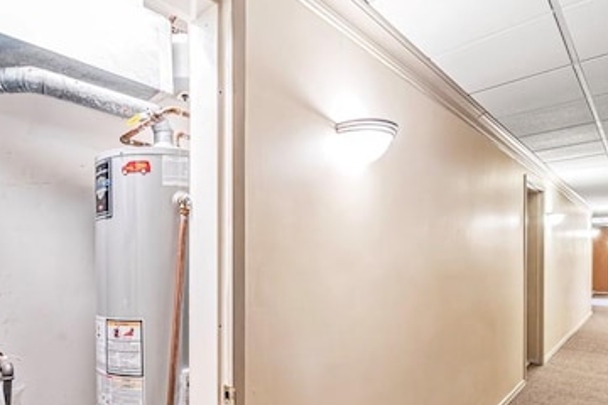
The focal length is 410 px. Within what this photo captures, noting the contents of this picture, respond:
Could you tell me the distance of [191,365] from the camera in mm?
1242

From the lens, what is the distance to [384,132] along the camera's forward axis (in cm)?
171

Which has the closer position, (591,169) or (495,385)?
(495,385)

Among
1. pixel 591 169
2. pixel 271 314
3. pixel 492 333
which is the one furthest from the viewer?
pixel 591 169

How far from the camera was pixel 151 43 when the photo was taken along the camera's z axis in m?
2.20

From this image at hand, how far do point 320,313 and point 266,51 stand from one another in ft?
3.05

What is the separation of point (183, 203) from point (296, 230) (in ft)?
1.50

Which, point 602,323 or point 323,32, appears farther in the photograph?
point 602,323

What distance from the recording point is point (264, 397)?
1.25 metres

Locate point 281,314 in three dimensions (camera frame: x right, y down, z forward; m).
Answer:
(-0.08, 0.39, 1.36)

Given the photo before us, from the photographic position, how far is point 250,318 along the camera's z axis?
124 centimetres

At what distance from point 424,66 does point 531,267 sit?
12.8ft

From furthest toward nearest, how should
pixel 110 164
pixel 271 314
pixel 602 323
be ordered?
1. pixel 602 323
2. pixel 110 164
3. pixel 271 314

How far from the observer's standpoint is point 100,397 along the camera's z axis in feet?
5.13

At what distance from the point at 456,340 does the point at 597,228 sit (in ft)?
45.3

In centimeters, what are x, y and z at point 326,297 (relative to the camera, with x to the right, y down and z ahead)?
(8, 38, 157)

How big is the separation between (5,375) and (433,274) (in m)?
2.20

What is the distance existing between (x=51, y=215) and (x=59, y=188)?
144mm

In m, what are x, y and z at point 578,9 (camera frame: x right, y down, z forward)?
(1.06, -0.74, 1.93)

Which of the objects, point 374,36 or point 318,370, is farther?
point 374,36

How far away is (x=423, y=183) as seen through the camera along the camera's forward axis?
238 centimetres

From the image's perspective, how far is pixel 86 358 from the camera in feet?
6.40

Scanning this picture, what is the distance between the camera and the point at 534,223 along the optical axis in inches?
208
